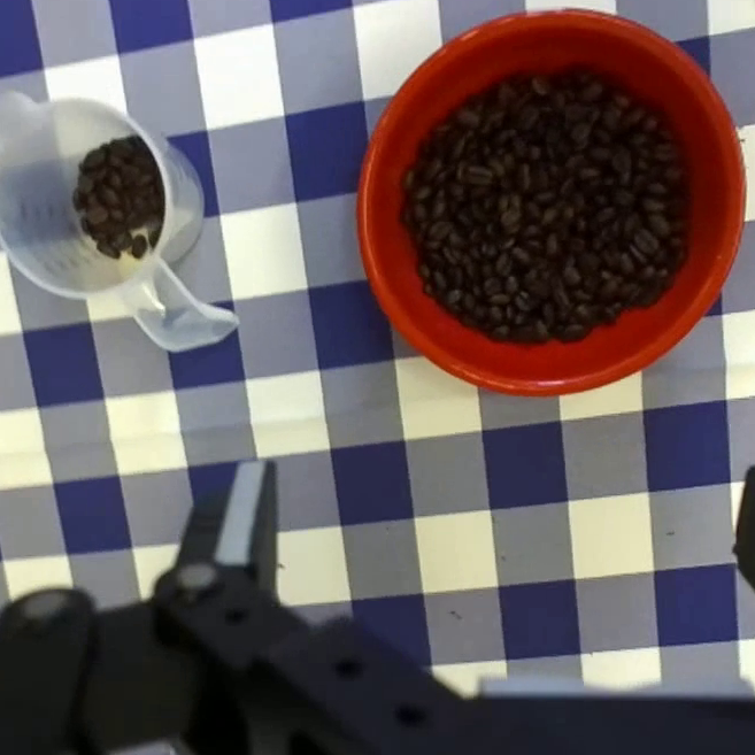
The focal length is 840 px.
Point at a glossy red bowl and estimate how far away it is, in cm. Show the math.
Pixel: (541, 41)
Edge pixels: (357, 202), (744, 202)
Span in pixels = 744 - 357 = 387 px
Real span ≈ 16.0 cm
Depth = focal length × real span / span in pixels = 840 × 16.0 / 387 = 34.7 cm
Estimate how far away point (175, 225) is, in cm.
39.4
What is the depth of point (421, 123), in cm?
38.0
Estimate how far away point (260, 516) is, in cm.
13.4
